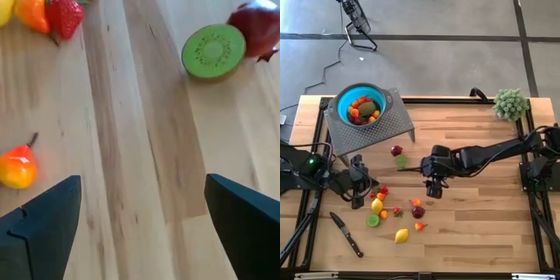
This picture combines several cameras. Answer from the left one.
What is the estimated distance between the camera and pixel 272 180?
226mm

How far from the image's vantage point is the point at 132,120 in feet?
0.742

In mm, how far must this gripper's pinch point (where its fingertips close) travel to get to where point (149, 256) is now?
119

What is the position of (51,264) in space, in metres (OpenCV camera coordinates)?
(-0.025, 0.036, 0.071)

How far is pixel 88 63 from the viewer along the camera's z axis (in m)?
0.235

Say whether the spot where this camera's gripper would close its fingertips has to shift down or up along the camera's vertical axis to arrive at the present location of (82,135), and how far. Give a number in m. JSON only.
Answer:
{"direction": "up", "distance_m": 0.022}

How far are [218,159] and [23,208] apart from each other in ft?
0.613

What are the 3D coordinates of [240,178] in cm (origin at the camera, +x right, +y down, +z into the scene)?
(8.7, 3.3, 22.4)

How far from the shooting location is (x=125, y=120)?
0.740 feet

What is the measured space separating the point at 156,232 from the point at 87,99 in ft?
0.425

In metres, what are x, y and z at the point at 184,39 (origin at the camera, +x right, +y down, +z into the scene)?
(0.044, -0.099, 0.250)

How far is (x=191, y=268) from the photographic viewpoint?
20.3 cm

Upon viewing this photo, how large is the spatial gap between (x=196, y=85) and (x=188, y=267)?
15.8cm

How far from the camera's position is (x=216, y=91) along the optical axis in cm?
24.0

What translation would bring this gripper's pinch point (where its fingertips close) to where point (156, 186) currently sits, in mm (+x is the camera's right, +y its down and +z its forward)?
(10, 21, 105)

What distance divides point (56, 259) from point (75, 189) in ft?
0.079

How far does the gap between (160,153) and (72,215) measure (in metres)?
0.140

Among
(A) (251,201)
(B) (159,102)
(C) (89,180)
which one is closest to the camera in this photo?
(A) (251,201)

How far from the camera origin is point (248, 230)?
3.08 inches

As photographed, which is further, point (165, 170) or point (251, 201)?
point (165, 170)

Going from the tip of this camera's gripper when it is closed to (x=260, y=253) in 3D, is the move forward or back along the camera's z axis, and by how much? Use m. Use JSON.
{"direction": "back", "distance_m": 0.037}

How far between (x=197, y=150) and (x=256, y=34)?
11.0 cm

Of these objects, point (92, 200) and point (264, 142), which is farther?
point (264, 142)

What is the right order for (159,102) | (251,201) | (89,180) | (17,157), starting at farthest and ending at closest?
(159,102)
(89,180)
(17,157)
(251,201)

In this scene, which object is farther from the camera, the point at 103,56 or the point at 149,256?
the point at 103,56

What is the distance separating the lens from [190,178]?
0.720ft

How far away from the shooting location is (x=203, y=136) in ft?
0.752
